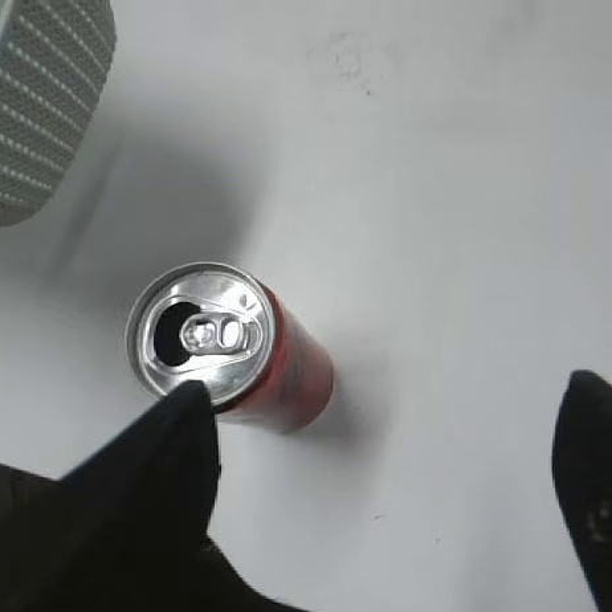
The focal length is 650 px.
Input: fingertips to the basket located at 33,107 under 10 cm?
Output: no
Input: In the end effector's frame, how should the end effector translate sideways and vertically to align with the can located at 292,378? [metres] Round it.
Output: 0.04 m left; 0.07 m down
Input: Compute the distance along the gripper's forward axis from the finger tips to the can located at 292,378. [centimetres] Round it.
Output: ~13 cm
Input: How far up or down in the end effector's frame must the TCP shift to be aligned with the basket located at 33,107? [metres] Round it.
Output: 0.03 m up
